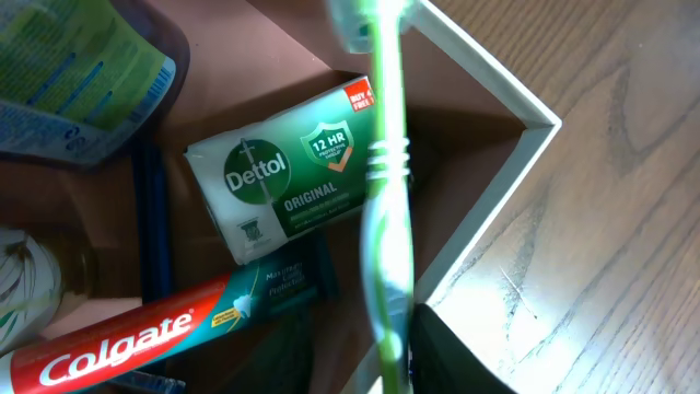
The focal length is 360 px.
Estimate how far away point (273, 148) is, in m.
0.149
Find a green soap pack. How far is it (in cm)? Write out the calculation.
Pixel: (280, 169)
Edges: (276, 116), (319, 224)
Span in the image = √((319 − 276)² + (224 − 116)²) = 116 px
Actual span ≈ 5.0 cm
Depth = focal length × actual span / span in the image = 360 × 5.0 / 116 = 15.5 cm
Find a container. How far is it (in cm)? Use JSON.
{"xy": [270, 59], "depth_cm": 17.5}
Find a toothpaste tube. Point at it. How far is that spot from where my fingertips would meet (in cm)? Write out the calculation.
Where the fingertips would meet: at (350, 323), depth ≈ 9.5 cm
Toothpaste tube: at (63, 364), depth ≈ 11.7 cm
Ahead = object depth − fingertip depth = 11.7 − 9.5 = 2.2 cm
Right of the fingertips ≈ -9.5 cm
Down from the fingertips ≈ 2.2 cm
Straight-line distance = √(ahead² + right² + down²) = √(2.2² + (-9.5)² + 2.2²) = 10.0 cm
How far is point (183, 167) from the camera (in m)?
0.171
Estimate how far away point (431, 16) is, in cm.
9.5
